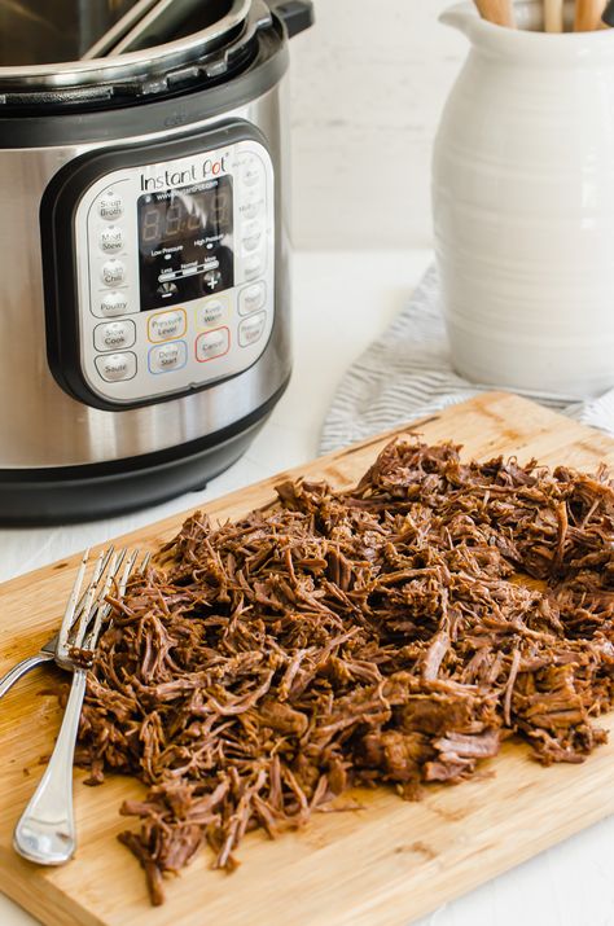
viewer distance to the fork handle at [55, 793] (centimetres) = 102.4
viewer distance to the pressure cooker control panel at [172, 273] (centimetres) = 122.4
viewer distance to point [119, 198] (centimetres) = 118.4
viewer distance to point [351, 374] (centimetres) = 150.6
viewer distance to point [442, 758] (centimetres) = 103.2
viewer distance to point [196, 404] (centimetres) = 127.2
